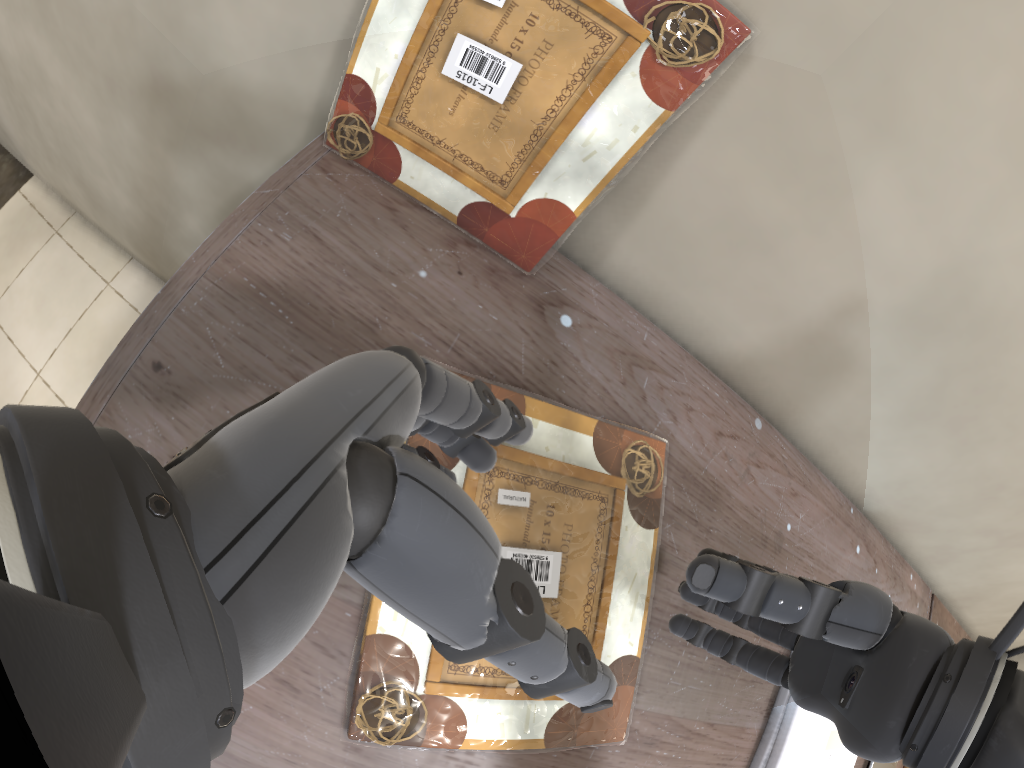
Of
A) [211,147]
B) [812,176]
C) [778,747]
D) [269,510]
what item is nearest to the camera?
[269,510]

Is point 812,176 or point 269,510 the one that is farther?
point 812,176

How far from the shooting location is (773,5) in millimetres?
145

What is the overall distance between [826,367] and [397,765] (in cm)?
43.4

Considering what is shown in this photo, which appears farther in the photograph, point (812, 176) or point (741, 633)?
point (741, 633)

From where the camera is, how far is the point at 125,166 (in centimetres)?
51.2

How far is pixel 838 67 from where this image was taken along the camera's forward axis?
15.3 cm

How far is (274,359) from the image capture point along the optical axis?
9.61 inches

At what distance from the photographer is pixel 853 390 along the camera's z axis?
33.1cm

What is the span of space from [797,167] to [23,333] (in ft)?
4.88

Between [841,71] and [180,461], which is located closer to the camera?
[180,461]

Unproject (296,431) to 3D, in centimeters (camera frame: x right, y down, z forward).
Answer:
(-3.8, 0.8, 7.4)

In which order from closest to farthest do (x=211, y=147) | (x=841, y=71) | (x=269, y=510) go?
(x=269, y=510), (x=841, y=71), (x=211, y=147)

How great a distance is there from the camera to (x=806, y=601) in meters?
0.15

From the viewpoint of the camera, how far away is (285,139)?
363 mm

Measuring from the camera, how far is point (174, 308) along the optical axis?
22.3cm

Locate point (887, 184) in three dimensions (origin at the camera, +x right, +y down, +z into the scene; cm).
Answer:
(22.2, -11.8, 18.8)

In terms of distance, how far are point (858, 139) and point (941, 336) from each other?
17.8 centimetres

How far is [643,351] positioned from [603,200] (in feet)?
0.43

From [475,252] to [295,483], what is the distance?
11.16 inches

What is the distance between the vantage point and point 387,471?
0.281ft

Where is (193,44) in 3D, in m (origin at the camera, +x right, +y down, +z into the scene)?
(-0.310, -0.330, 0.279)

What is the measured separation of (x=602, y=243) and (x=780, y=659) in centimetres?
31.3
